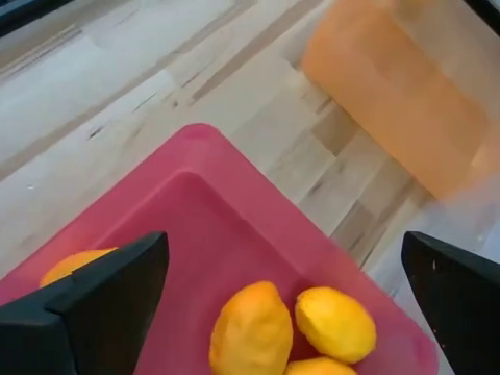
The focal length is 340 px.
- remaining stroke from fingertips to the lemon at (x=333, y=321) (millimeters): 103
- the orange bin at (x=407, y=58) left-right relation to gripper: right
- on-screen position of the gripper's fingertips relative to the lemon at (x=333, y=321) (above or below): above
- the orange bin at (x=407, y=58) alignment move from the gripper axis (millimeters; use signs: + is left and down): -176, -67
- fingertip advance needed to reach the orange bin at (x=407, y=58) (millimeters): 356
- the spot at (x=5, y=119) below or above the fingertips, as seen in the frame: above
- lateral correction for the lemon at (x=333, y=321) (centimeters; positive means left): -4.5
